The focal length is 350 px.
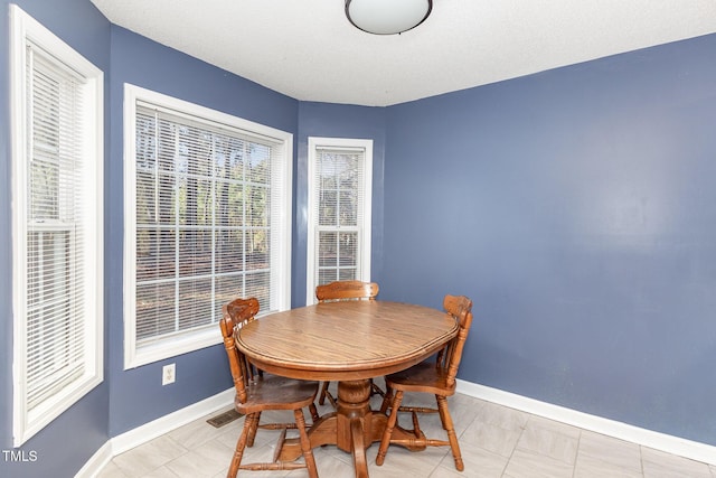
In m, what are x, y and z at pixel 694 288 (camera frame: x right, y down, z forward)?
(2.03, 0.30, 2.11)

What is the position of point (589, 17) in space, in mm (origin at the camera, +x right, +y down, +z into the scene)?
(1260, -1208, 1899)

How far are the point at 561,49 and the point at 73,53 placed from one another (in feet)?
9.05

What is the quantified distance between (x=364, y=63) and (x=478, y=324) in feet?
7.21

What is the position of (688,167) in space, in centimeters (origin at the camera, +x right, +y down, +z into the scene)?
(201, -44, 212)

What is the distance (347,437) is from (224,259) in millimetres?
1587

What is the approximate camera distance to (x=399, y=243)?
3.30 m

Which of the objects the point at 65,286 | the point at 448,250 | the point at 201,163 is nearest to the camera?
the point at 65,286

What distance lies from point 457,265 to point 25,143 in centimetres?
276

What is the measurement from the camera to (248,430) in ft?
5.77

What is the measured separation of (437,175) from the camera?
308 cm

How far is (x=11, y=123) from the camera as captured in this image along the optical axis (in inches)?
51.8

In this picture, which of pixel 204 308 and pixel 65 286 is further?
pixel 204 308

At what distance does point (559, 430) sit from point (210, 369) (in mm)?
2478

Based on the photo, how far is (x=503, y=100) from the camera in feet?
9.04

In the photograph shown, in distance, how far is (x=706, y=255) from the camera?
2.08 metres

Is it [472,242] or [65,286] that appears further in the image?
[472,242]

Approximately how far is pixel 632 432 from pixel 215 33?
363 cm

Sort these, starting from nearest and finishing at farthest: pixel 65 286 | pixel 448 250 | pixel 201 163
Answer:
pixel 65 286
pixel 201 163
pixel 448 250

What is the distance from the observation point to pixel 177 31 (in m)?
2.10

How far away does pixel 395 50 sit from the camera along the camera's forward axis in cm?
230

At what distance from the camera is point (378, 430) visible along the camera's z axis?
2055 millimetres
